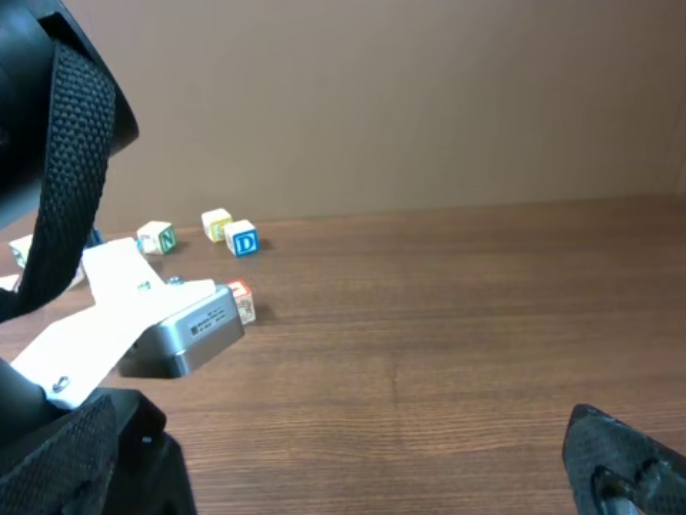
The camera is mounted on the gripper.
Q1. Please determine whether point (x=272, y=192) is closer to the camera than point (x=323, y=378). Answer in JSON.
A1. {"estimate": false}

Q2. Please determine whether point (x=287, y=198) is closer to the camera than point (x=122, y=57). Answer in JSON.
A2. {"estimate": false}

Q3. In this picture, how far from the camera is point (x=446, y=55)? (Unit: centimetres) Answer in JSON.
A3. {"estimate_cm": 54.8}

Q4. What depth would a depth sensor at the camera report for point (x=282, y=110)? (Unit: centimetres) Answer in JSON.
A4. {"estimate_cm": 56.8}

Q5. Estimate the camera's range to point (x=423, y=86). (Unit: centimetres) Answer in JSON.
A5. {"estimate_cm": 56.4}

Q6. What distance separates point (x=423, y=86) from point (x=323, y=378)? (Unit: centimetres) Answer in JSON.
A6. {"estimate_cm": 38.0}

